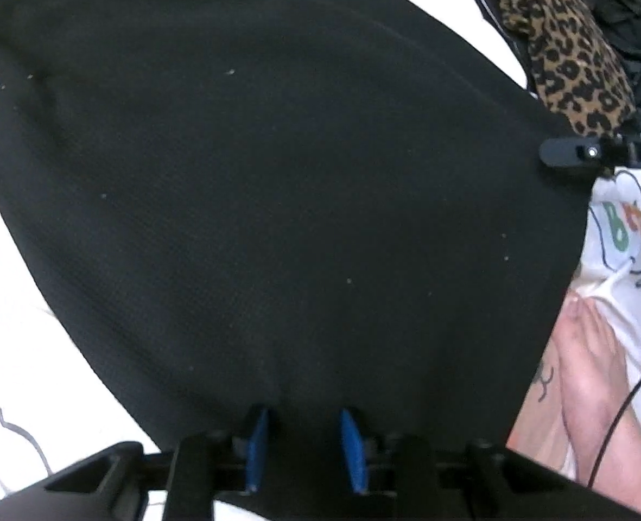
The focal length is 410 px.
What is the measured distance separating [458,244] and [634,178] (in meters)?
0.282

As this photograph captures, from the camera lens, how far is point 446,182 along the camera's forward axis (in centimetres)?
21.3

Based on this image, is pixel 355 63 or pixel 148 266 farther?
pixel 355 63

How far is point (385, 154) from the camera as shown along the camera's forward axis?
0.204 meters

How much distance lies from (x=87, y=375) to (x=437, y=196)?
0.191 metres

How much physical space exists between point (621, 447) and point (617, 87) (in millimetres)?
327

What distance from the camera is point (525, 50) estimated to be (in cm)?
28.6

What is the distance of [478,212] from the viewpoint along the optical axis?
217 millimetres

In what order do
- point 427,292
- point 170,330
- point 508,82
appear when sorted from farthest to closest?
point 508,82, point 427,292, point 170,330

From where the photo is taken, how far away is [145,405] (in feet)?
0.464

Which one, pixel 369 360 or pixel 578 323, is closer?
pixel 369 360

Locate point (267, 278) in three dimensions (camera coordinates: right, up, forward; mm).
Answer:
(-22, -7, 167)

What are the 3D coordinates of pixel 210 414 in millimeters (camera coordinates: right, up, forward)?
(-43, -60, 145)

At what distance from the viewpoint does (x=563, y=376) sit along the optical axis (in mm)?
223

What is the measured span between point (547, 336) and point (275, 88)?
0.216m

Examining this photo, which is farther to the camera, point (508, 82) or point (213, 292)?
point (508, 82)

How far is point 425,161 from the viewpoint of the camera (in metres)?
0.213

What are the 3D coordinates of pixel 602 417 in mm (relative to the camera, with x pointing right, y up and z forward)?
(199, -102, 213)

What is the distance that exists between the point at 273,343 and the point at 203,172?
0.082 meters

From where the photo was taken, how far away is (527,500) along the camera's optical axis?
6.1 cm

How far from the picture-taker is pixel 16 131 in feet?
0.498

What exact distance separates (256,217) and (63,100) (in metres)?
0.126

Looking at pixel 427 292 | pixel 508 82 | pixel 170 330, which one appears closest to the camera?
pixel 170 330
